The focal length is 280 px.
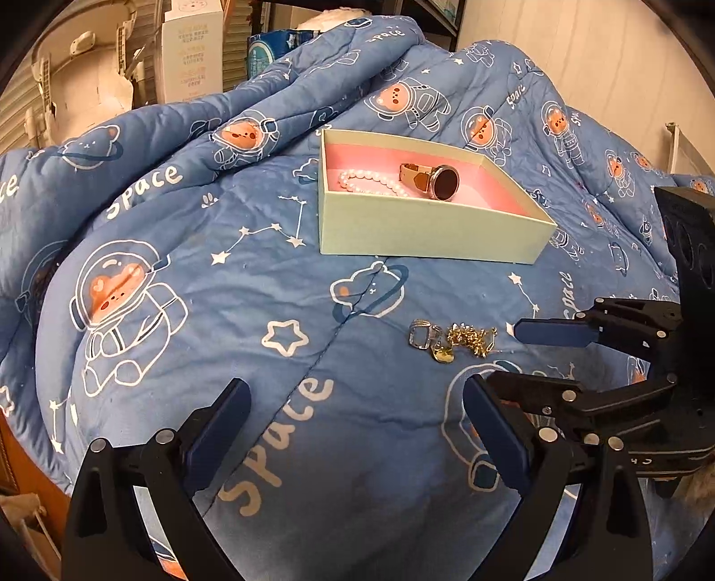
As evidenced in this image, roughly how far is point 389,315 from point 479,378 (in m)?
0.07

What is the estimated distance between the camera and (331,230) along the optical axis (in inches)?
6.84

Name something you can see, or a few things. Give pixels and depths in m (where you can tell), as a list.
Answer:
- white carton (192,53)
- blue quilt (224,290): 0.144 m

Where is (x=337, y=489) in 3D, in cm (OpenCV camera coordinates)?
(-0.8, 7.9, 8.8)

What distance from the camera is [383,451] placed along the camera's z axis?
0.10m

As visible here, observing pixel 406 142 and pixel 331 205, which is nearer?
pixel 331 205

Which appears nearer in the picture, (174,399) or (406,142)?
(174,399)

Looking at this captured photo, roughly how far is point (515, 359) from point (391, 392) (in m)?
0.09

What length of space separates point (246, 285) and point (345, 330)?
6.3cm

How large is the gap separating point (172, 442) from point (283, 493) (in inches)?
1.91

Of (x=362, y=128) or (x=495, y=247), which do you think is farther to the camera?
(x=362, y=128)

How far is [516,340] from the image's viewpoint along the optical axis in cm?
16.1

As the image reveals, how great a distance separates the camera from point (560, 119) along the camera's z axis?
1.059 ft

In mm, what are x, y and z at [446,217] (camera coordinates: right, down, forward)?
(60, -49, 175)

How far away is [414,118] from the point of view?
304 mm

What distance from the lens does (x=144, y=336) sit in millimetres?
110

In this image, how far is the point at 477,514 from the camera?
3.28 inches

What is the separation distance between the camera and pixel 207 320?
0.13 m
